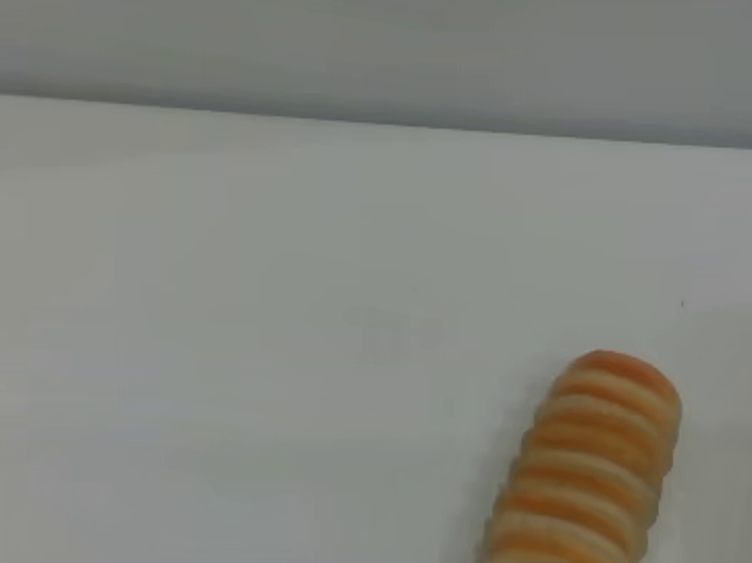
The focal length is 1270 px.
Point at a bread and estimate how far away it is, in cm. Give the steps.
Position in the image: (576, 510)
Edge pixels: (510, 475), (651, 524)
Size in pixels = √((651 − 510)² + (524 − 475)²) = 149 px
Actual size ≈ 6.2 cm
Distance = focal length × actual size ÷ size in pixels = 1270 × 6.2 ÷ 149 = 52.8 cm
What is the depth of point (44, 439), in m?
0.555
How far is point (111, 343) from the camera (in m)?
0.590
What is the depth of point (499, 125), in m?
0.731
